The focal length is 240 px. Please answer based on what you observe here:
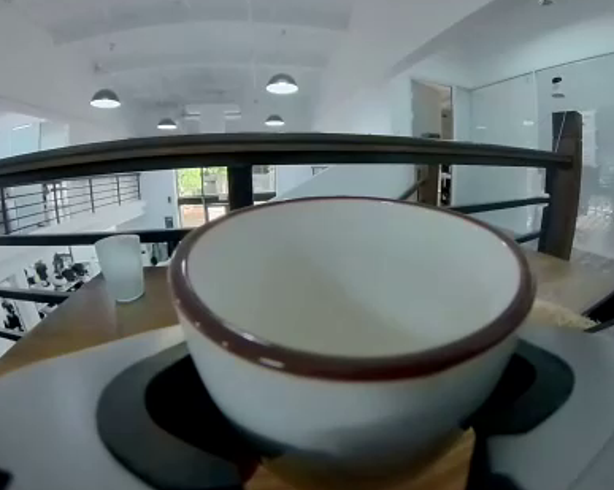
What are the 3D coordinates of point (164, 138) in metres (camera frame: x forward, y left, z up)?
(0.481, 0.333, 0.229)

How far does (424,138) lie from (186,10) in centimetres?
385.1

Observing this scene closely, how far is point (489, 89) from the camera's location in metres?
2.65

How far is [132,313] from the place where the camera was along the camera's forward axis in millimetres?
342

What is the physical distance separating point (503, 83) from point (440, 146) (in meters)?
3.77

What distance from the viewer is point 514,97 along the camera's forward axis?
7.555 feet

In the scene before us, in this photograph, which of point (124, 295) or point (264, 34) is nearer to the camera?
point (124, 295)

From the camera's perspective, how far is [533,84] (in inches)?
77.28

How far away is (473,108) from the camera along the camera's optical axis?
302.4 cm

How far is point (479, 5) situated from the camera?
94.1 cm

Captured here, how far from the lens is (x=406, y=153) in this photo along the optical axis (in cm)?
59.3

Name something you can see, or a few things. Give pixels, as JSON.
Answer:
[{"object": "white cup", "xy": [353, 310]}]

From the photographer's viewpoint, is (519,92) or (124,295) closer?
(124,295)

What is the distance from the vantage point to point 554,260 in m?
0.38

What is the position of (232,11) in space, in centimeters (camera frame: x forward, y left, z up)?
(239.6, 118.7, 319.2)

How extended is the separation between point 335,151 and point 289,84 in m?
3.23

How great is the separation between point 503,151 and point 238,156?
892 millimetres
